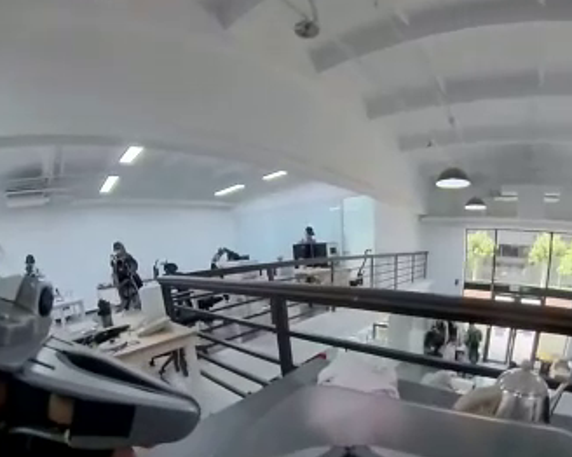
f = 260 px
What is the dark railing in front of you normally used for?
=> It is normally used to keep people from falling over the edge of the raised floor.
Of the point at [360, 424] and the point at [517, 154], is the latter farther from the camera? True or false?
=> true
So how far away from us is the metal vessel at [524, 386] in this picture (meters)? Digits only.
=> 0.28
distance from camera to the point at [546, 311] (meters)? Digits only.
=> 0.47
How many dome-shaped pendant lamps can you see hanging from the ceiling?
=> I can see two dome-shaped pendant lamps.
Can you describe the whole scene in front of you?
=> I'm looking across a bright, white-walled workspace with a raised floor bordered by a dark metal railing. There are desks and equipment on the left, and on the right a lower area with large windows and greenery outside. Part of a grey and black device is close to me at the lower left.
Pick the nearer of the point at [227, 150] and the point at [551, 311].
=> point at [551, 311]
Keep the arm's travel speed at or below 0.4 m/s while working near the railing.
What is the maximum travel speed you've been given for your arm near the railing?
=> 0.4 m/s
